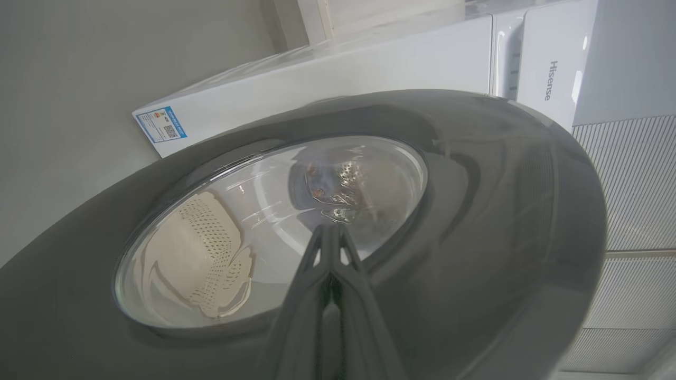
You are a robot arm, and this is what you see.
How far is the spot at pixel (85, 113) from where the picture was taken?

46.0 centimetres.

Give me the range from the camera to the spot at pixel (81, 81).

45.8 centimetres.

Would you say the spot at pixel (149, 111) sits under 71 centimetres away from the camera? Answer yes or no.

Yes.

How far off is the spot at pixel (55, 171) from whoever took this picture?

41.1 centimetres.

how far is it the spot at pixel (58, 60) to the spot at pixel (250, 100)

35.0 centimetres.

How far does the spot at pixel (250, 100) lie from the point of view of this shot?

45.5 centimetres.

